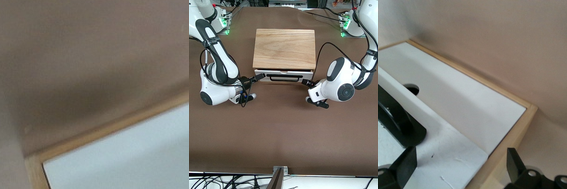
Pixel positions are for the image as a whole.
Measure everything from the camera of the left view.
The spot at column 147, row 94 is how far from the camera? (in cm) Approximately 31.1 cm.
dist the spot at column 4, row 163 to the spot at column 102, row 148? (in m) Approximately 0.080 m.
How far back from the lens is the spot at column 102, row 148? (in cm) Approximately 30.2 cm.
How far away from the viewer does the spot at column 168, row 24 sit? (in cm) Approximately 28.4 cm.
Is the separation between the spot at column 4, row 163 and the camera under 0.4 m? Yes.
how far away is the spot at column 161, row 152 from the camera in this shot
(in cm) Approximately 28.2 cm.
